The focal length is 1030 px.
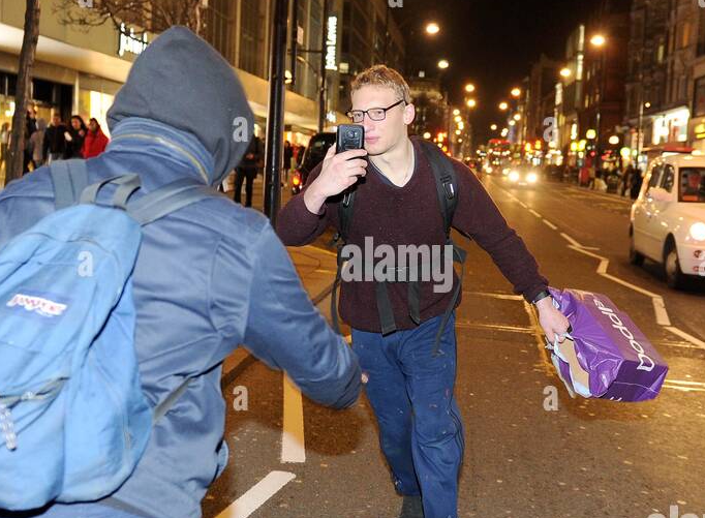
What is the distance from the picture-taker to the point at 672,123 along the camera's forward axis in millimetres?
65667

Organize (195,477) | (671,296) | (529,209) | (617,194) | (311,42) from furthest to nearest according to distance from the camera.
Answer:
(311,42)
(617,194)
(529,209)
(671,296)
(195,477)

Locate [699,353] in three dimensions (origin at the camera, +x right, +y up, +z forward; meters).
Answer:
(3.33, -0.90, 9.71)

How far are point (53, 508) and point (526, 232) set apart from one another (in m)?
22.3

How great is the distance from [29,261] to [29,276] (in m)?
0.04

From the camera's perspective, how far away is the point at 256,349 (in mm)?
2224

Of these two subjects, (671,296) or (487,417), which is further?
(671,296)

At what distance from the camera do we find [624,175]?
6117 centimetres

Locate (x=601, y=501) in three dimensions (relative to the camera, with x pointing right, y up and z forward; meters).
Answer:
(1.30, -1.27, 5.27)

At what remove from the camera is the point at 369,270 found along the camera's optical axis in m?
3.91

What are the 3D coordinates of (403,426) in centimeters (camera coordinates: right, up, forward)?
(21, -70, 425)

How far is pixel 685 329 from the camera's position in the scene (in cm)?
1107

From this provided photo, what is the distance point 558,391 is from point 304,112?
6847cm

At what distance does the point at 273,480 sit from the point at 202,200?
3747 millimetres

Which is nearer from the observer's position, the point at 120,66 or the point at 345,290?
the point at 345,290

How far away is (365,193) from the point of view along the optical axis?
3964 mm

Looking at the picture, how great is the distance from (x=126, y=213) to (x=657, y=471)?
15.4 ft

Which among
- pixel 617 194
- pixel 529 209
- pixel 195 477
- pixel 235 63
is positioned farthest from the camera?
pixel 617 194

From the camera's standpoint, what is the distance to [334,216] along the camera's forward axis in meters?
4.02

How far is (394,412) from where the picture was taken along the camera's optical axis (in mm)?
4203

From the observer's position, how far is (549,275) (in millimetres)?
15053

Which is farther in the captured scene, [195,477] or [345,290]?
[345,290]

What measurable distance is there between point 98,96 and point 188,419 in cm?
4105
